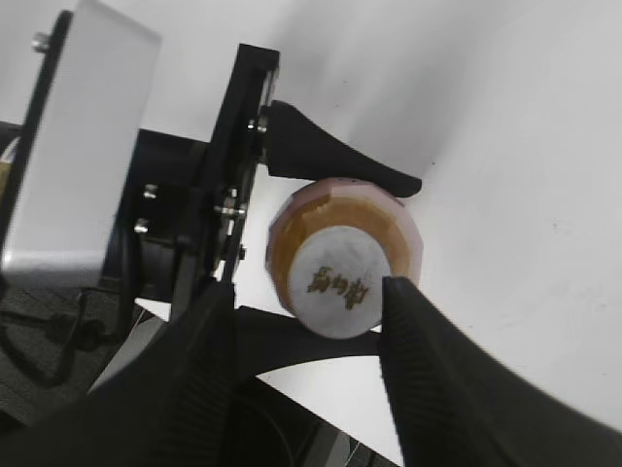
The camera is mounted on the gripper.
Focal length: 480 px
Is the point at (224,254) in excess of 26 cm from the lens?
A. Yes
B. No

B

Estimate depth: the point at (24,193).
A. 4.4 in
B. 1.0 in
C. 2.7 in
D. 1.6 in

A

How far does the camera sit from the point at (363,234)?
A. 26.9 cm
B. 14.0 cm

B

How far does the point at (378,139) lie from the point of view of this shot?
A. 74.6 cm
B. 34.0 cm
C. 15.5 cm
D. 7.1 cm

B

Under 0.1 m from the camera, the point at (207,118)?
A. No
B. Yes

A

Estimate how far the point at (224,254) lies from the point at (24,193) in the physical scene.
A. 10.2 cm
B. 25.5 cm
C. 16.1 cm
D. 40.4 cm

A

